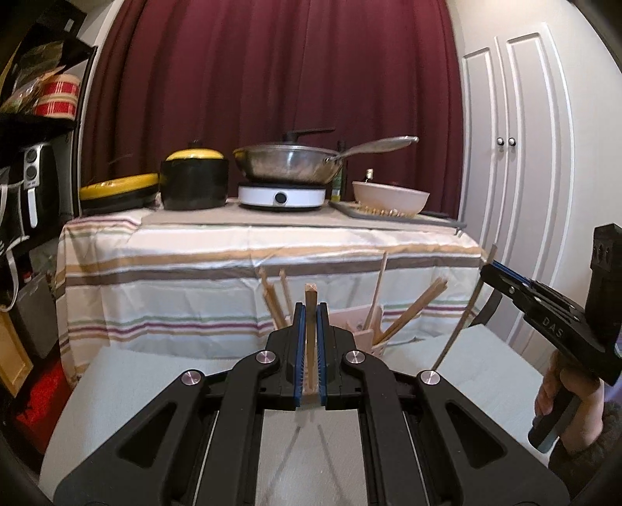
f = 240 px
**does the surface at [214, 92] exceed 40cm in distance from the camera
[A] Yes [B] No**
A

**How far does the surface at [137, 169] lie from the point of view of this shot?
[A] 174cm [B] 380cm [C] 79cm**
C

**Depth to the surface at [336, 217], please.
[A] 13cm [B] 6cm [C] 61cm [D] 29cm**
C

**how far between the surface at [336, 217] and the surface at [215, 87]
[A] 144cm [B] 79cm [C] 262cm [D] 477cm**
B

**Could you estimate how far the surface at [240, 371] is from the camera?
[A] 3cm [B] 7cm [C] 1cm [D] 2cm**
B

**Which of these is closer to the viewer: the surface at [436, 237] or the surface at [215, 87]?
[A] the surface at [436, 237] [B] the surface at [215, 87]**
A

